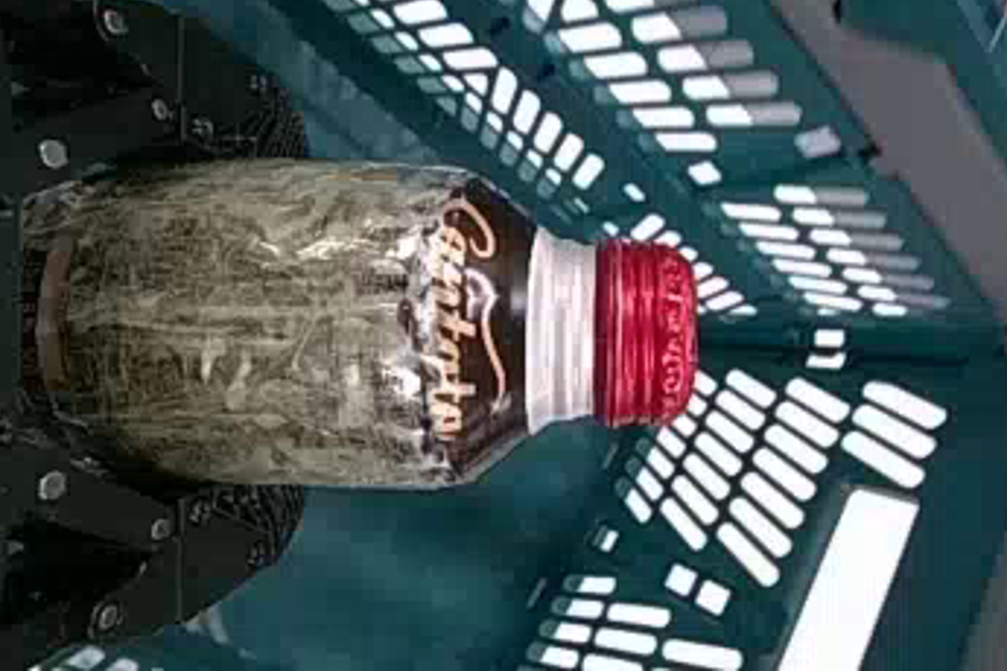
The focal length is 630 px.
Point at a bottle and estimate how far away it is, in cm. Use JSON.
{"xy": [313, 325], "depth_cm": 11.5}
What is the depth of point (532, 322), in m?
0.12
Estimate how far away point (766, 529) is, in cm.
29.2
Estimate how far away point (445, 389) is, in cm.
11.4
